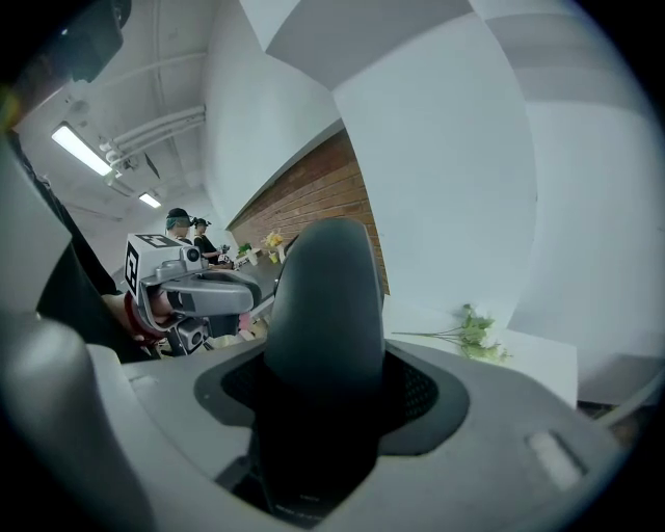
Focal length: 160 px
Q: If I'm looking through this camera, how far away is the flower sprig at pixel (472, 334)?
[A] 31.0 centimetres
[B] 7.0 centimetres
[C] 18.9 centimetres
[D] 11.5 centimetres
A: [A] 31.0 centimetres
Q: Is the spot at (343, 371) nearer than 18 centimetres to the camera or not?
[A] No
[B] Yes
A: [B] Yes
Q: In this photo, does the handset at pixel (318, 301) lie less than 20 centimetres from the point the shot was taken from?
[A] No
[B] Yes
A: [B] Yes
Q: For this image, determine the depth of the spot at (313, 357).
[A] 7.5 centimetres
[B] 3.6 centimetres
[C] 1.8 centimetres
A: [A] 7.5 centimetres
